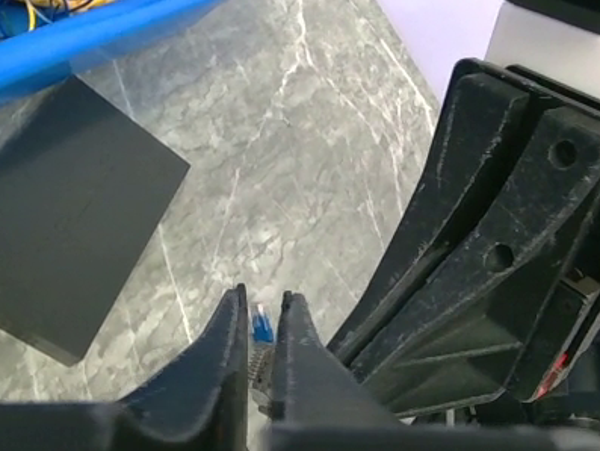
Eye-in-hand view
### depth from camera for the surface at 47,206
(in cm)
34.6 centimetres.

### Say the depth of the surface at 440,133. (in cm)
18.5 centimetres.

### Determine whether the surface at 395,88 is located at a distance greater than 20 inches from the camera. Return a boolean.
True

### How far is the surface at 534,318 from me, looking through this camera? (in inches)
7.4 inches.

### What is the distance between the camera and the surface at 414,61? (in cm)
72.6 centimetres.

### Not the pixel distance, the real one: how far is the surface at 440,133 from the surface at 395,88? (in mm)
512 millimetres.

